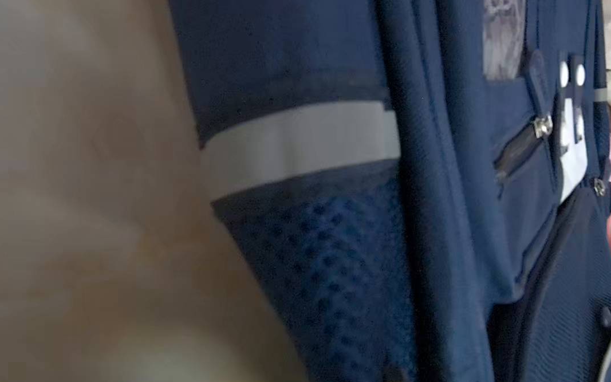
**Distance from pixel <31, 55> to pixel <267, 54>?
[A] 0.22 m
[B] 0.06 m
[C] 0.12 m
[D] 0.41 m**
B

**Order pixel <256, 18> and pixel <111, 29> by distance to the camera: which is closest?
[A] pixel <111, 29>
[B] pixel <256, 18>**
B

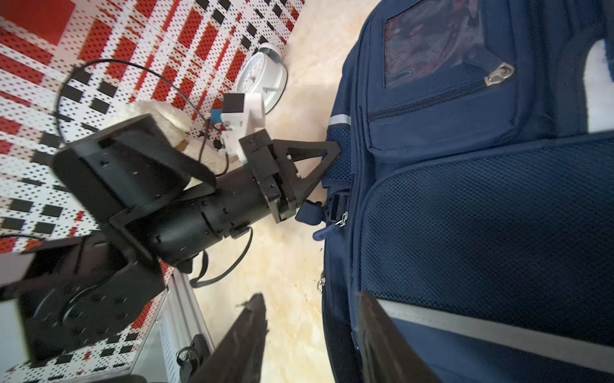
**Distance from pixel <485, 361> to pixel <394, 98>?
[A] 0.09 m
[B] 0.20 m**
B

**Order pixel <480, 140> and pixel <394, 98> by distance to the camera: which is closest?
[A] pixel <394, 98>
[B] pixel <480, 140>**
B

